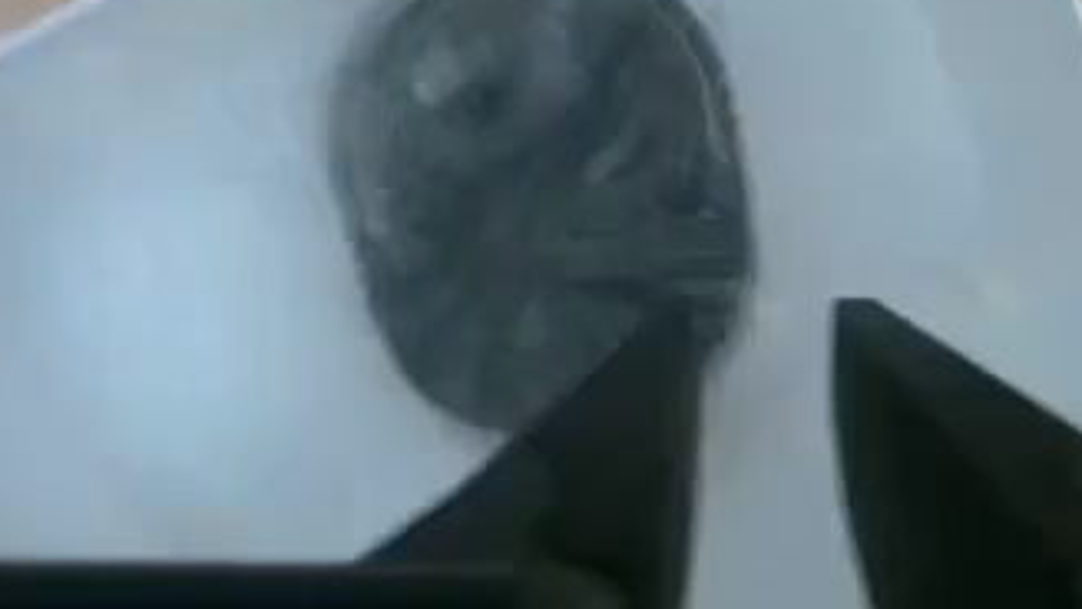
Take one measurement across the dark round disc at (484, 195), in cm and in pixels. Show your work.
Actual size ≈ 8.0 cm
Edges: (350, 237), (733, 119)
Size in the image = sqrt((733 - 350)^2 + (237 - 119)^2) = 401 px
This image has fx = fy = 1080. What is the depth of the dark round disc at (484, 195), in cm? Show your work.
Distance = focal length * actual size / size in the image = 1080 * 8.0 / 401 = 21.5 cm
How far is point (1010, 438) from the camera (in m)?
0.074
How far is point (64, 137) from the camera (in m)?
0.188
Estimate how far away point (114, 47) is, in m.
0.187
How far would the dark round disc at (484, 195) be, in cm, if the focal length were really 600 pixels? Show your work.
Distance = focal length * actual size / size in the image = 600 * 8.0 / 401 = 12.0 cm
